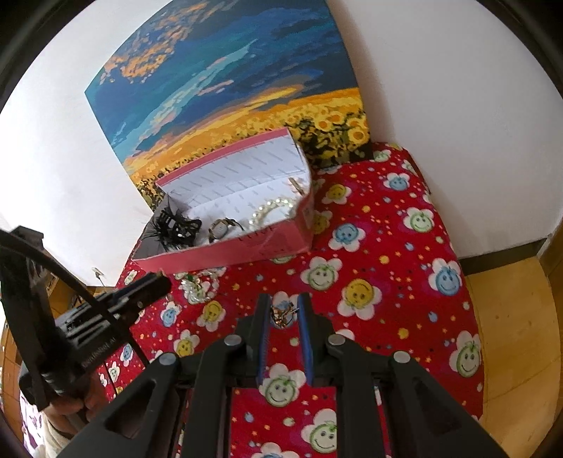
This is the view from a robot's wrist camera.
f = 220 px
Depth-wise, of point (273, 120) and point (187, 320), the nearer is point (187, 320).
By my estimate, point (105, 218) is 0.611 m from the camera.
Relative to the camera, point (112, 271) sits at a depth of 0.962 m.
Between point (152, 104) and point (181, 365), the one lying at greater depth is point (152, 104).
Seen from the camera, point (307, 346) lies at a depth of 0.079 m.
Point (307, 346) and point (187, 320) are 0.208 m apart.
